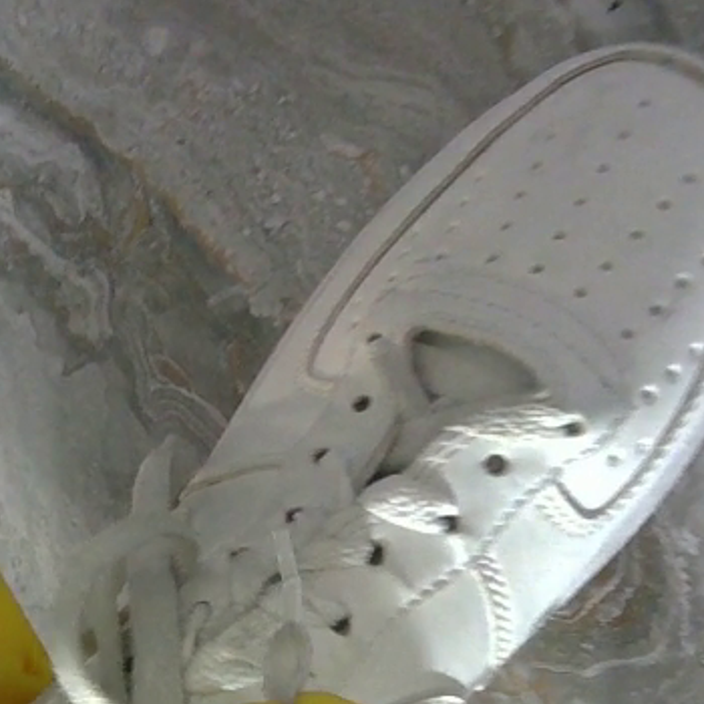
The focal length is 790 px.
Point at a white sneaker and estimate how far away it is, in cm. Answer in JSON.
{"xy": [515, 357], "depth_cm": 13.8}
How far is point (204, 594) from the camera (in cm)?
14.1
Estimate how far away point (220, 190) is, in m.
0.248
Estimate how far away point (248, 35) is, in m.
0.249
